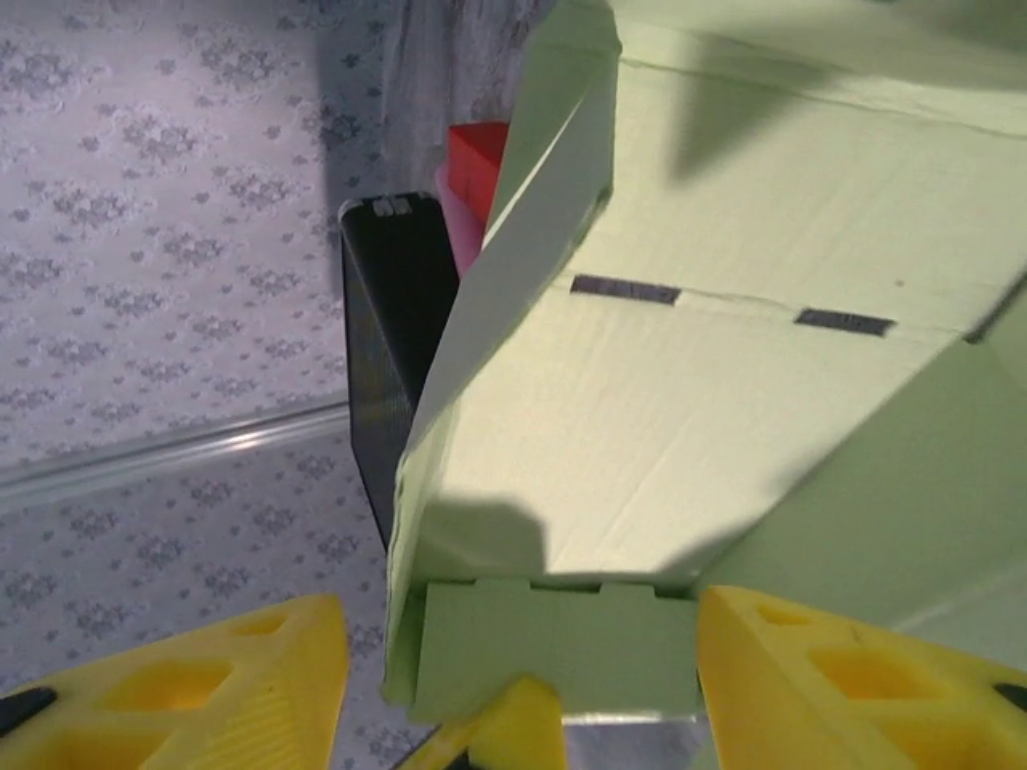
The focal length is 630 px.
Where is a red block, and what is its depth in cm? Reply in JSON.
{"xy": [475, 145], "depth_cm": 26.5}
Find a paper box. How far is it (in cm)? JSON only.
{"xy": [758, 209], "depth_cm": 11.3}
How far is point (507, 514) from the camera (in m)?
0.184
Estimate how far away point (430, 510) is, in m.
0.181
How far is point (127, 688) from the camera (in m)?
0.067
